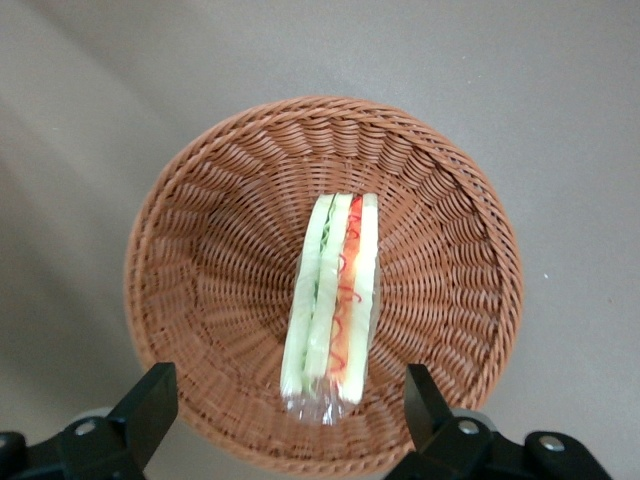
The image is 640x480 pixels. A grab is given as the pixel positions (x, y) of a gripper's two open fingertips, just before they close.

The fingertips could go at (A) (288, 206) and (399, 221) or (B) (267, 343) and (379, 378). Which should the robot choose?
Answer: B

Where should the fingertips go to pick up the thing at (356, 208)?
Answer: [[259, 343], [395, 356]]

